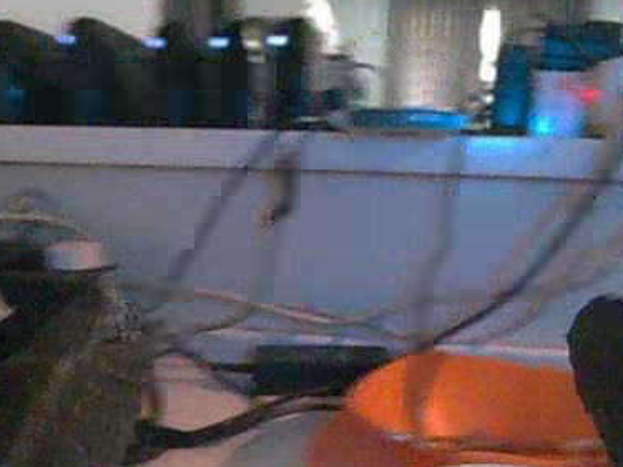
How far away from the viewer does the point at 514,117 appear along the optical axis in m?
0.679

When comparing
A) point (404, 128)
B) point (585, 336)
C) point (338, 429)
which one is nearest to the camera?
point (585, 336)

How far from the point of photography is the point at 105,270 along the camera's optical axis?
0.631m

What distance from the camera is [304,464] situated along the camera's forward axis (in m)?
0.487

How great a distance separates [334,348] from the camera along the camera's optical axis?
2.083 ft

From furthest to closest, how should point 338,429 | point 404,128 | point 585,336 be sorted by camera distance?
point 404,128 → point 338,429 → point 585,336

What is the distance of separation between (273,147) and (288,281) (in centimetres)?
13.1

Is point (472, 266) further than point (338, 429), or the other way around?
point (472, 266)

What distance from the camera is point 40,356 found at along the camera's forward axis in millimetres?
76

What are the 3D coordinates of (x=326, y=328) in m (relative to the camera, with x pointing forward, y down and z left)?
(0.654, 0.095, -0.014)

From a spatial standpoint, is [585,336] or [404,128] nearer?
[585,336]

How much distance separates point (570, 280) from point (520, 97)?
0.619 ft

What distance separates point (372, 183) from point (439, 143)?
2.77 inches

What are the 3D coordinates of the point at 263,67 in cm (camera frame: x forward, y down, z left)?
(68.9, -16.5, 4.9)

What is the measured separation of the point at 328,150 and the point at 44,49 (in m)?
0.328

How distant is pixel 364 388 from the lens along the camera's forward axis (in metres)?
0.491

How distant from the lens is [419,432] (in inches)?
19.73

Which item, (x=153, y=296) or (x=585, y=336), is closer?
(x=585, y=336)

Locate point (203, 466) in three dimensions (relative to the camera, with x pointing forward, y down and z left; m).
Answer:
(0.482, 0.172, 0.080)

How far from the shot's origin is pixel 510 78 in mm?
678

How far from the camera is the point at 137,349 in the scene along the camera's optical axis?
0.094 meters

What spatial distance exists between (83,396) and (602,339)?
0.070 metres
